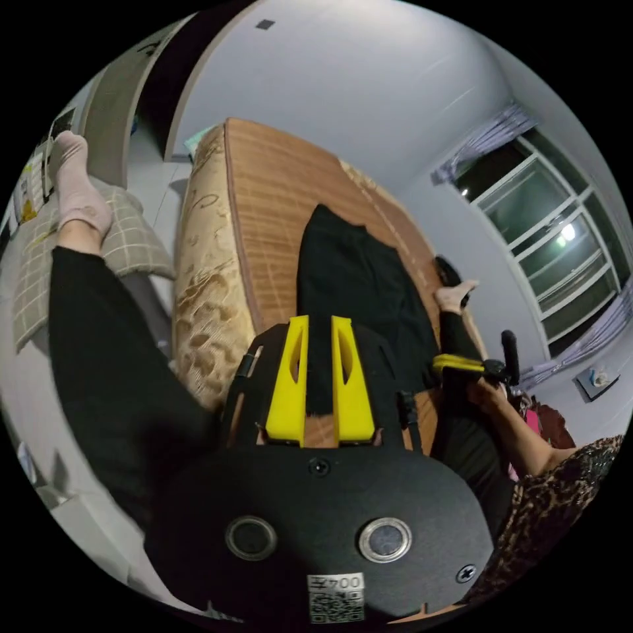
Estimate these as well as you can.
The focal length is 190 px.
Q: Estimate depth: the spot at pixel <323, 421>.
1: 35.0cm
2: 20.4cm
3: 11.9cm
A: 1
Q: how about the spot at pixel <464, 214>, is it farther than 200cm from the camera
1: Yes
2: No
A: 1
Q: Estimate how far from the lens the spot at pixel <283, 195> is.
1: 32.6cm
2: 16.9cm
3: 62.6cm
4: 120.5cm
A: 3
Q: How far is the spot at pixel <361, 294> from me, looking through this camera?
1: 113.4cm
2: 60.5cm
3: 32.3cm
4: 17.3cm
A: 2
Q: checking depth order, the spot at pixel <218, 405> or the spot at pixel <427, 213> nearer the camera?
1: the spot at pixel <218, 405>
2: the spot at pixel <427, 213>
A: 1
